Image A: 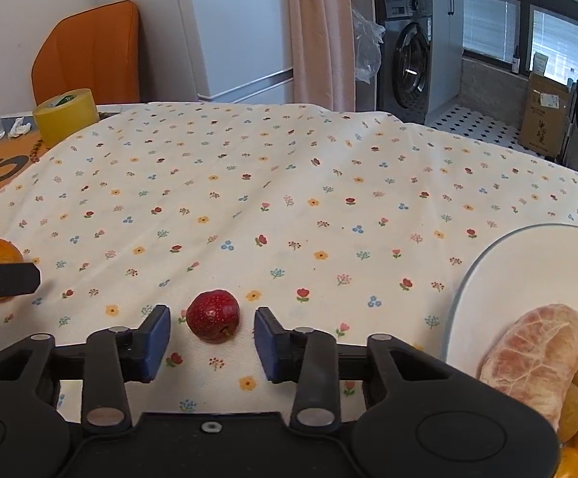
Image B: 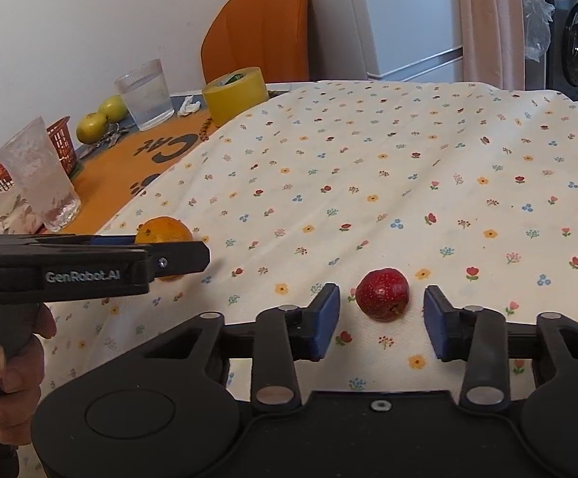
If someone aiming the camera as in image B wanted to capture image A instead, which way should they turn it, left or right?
Right
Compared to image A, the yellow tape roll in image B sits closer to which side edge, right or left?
Right
